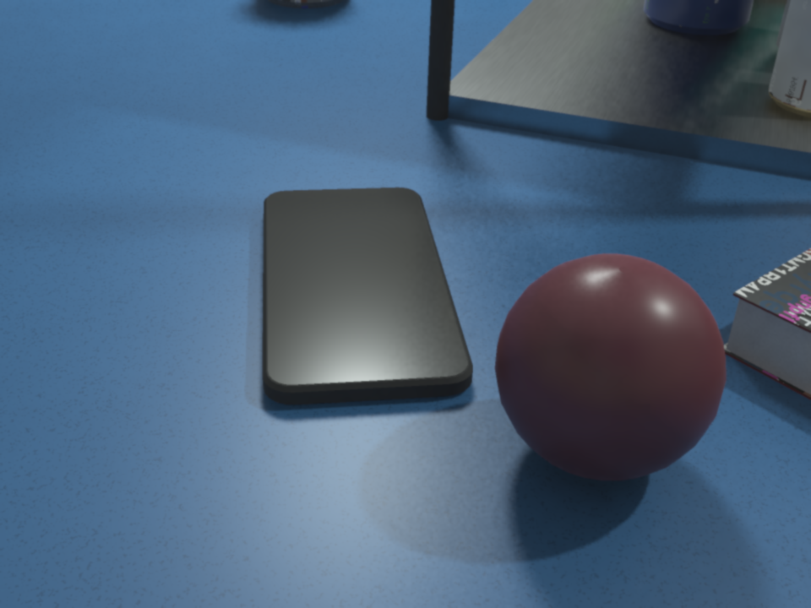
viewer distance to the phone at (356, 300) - 351 mm
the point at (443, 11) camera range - 492 mm
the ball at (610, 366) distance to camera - 245 mm
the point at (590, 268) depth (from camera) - 262 mm
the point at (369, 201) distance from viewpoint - 420 mm
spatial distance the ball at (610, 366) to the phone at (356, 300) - 129 mm
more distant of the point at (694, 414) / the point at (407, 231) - the point at (407, 231)
